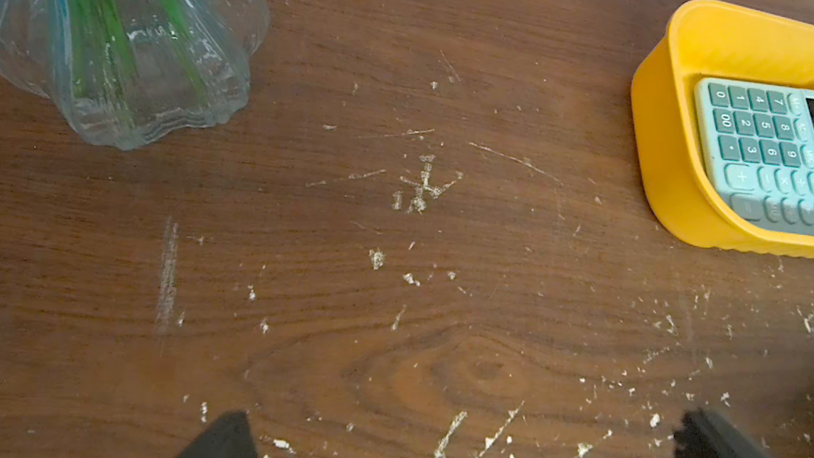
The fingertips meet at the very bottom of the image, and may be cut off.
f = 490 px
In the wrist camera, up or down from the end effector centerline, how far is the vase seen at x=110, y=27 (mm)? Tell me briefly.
Should be 43 mm up.
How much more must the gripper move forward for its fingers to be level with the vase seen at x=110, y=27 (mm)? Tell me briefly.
Roughly 132 mm.
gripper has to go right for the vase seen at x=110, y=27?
no
